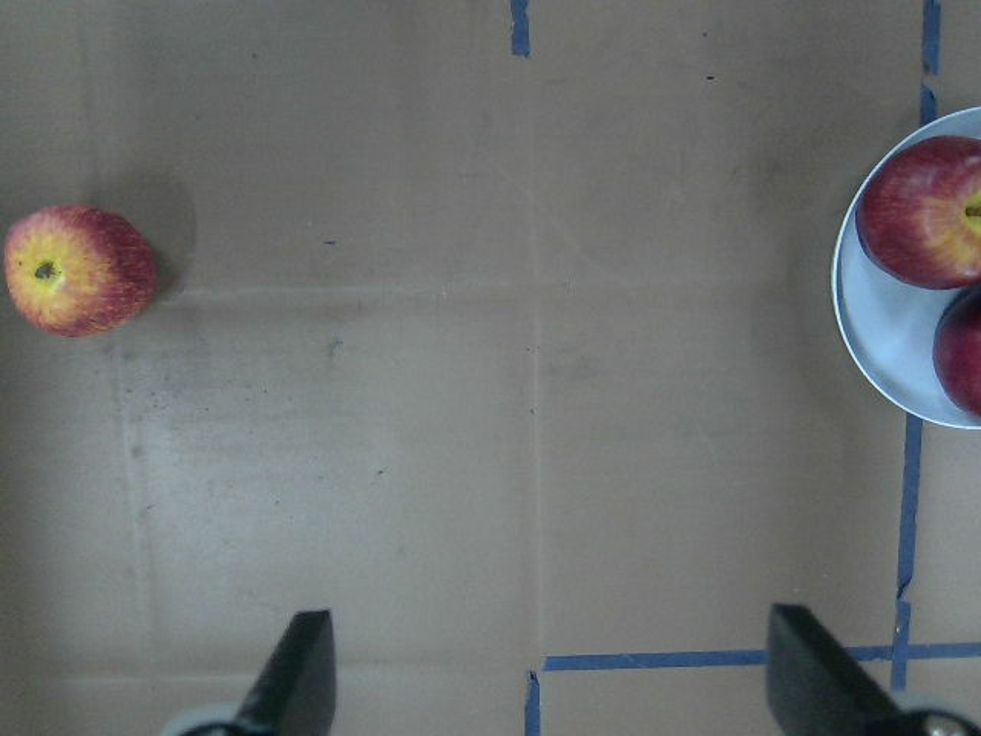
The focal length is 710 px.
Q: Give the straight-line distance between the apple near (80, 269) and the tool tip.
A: Roughly 0.32 meters
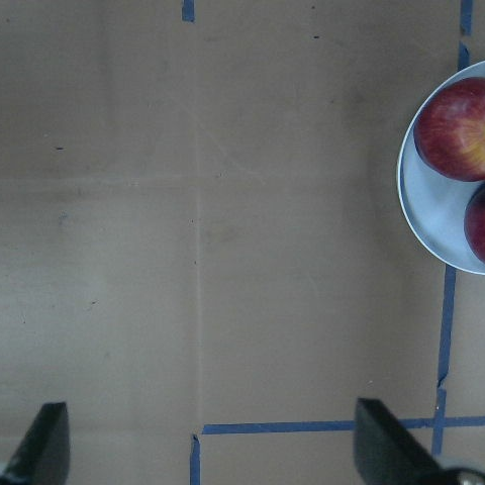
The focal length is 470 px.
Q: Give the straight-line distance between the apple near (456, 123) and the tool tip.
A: Roughly 0.30 meters
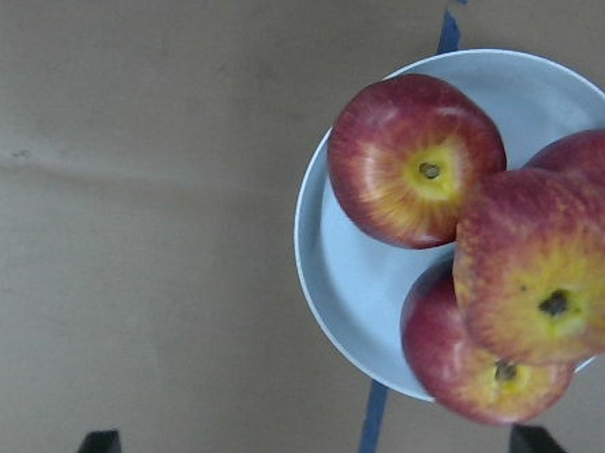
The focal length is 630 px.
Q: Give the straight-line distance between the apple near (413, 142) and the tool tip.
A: Roughly 0.14 meters
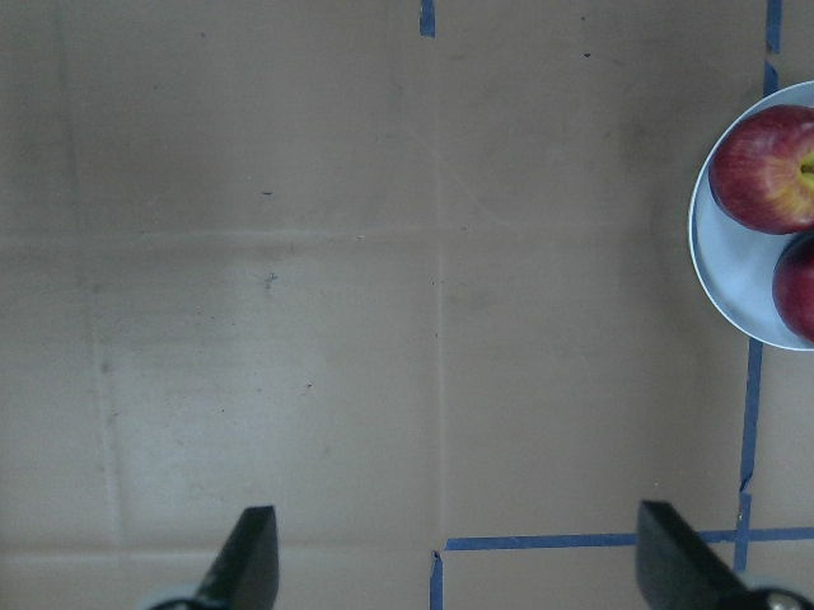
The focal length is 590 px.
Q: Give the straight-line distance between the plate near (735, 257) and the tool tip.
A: Roughly 0.35 meters
